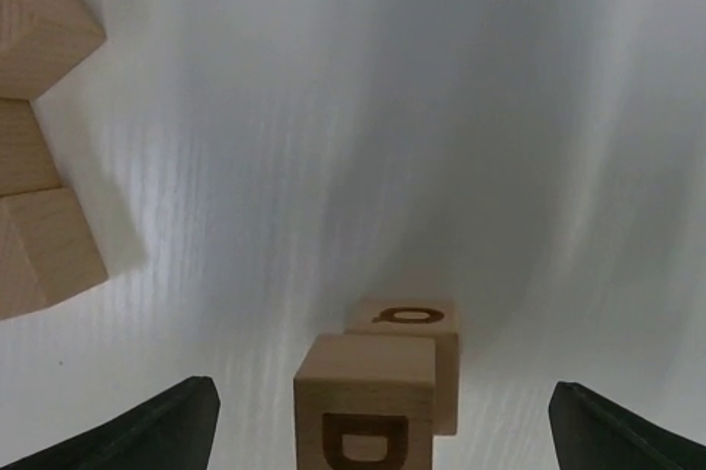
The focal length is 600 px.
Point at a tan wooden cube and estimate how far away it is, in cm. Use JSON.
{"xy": [363, 389], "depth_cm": 12.2}
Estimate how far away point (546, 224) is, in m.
0.167
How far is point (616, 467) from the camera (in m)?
0.107
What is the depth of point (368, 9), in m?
0.155
